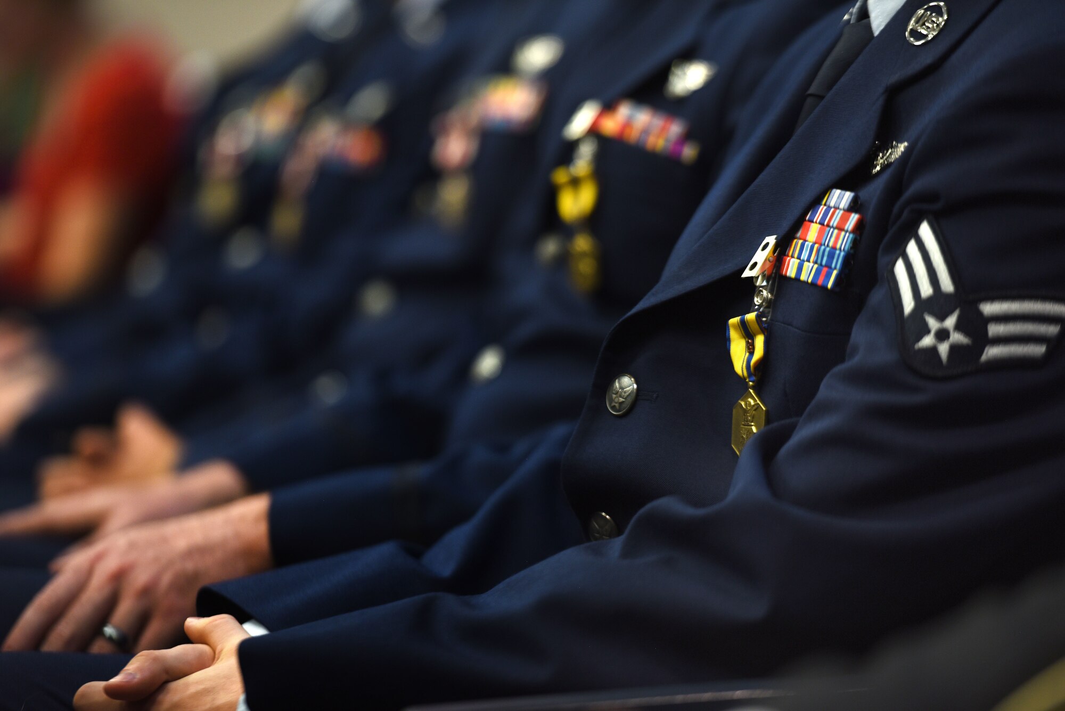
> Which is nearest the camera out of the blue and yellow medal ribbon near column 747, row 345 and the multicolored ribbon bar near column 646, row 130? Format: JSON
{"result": "blue and yellow medal ribbon"}
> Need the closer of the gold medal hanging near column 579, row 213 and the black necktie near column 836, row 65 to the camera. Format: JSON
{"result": "black necktie"}
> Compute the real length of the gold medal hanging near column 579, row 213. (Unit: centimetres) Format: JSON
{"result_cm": 11.4}
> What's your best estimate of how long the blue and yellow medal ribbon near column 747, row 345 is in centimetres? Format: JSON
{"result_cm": 4.0}
